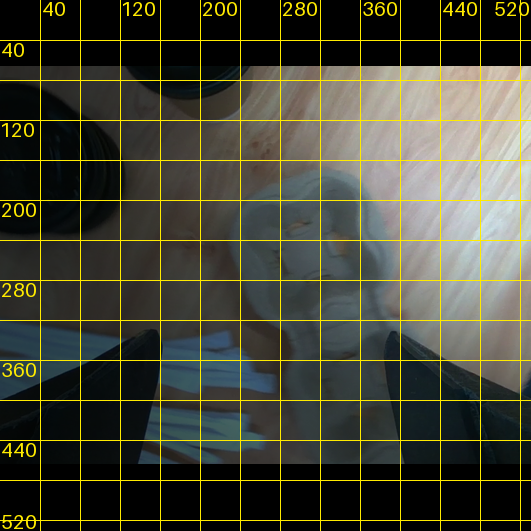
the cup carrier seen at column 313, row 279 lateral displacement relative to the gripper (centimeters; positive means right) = 3
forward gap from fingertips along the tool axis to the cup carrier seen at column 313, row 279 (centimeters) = 14
